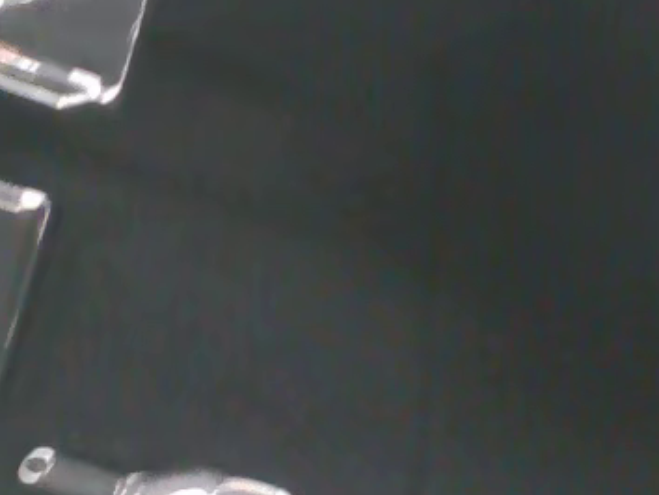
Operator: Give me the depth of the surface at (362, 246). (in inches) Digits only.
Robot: 20.5
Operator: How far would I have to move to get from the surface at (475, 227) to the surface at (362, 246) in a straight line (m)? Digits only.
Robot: 0.065
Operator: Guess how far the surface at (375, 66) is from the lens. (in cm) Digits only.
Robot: 57.7
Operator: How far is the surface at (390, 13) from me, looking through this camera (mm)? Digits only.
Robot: 601
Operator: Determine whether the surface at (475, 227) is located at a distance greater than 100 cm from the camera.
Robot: no
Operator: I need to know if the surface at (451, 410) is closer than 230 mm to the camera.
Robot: no
